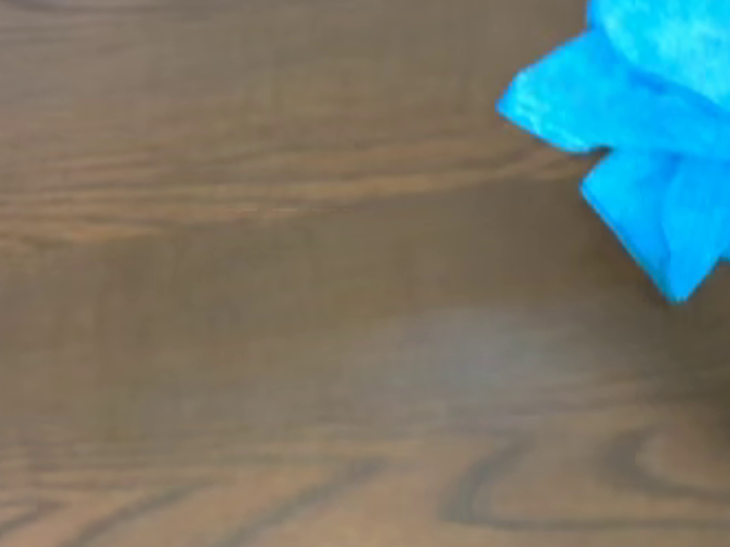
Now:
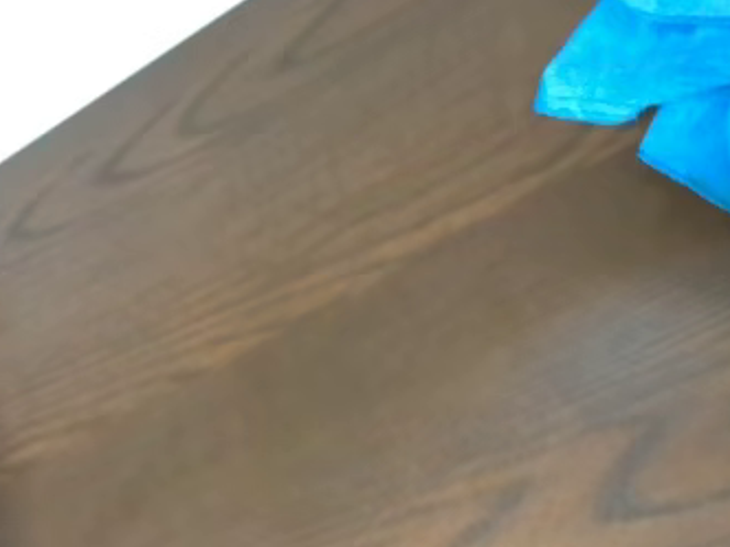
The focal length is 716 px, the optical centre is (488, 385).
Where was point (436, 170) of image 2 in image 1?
[383, 128]
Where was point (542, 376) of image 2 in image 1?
[425, 364]
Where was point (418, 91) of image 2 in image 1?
[389, 44]
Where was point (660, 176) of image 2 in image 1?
[593, 214]
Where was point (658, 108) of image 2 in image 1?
[610, 151]
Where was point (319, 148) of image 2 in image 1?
[269, 61]
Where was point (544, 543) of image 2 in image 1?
[379, 525]
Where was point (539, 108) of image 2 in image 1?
[502, 109]
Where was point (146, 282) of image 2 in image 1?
[28, 127]
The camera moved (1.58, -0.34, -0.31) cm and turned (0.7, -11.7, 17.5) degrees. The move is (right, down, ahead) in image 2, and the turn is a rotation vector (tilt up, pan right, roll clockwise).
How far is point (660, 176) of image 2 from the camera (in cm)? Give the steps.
Match in image 1: (593, 214)
Lens distortion: small
Corrected for the turn = (593, 214) rotated by (-0.7, 11.7, -17.5) degrees = (687, 168)
Shift in x = 687 - 660 = 27 px
Pixels from centre = 687 - 488 = 199 px
Depth = (focal length × move right - pixels from centre × move ahead) / shift = (716 × 1.58 - 199 × (-0.31)) / 27 = (1131.28 - (-61.69)) / 27 = 1192.97 / 27 = 44.2 cm
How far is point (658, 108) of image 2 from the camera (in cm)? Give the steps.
Match in image 1: (610, 151)
Lens distortion: small
Corrected for the turn = (610, 151) rotated by (-0.7, 11.7, -17.5) degrees = (684, 100)
Shift in x = 684 - 658 = 26 px
Pixels from centre = 684 - 488 = 196 px
Depth = (focal length × move right - pixels from centre × move ahead) / shift = (716 × 1.58 - 196 × (-0.31)) / 26 = (1131.28 - (-60.76)) / 26 = 1192.04 / 26 = 45.8 cm
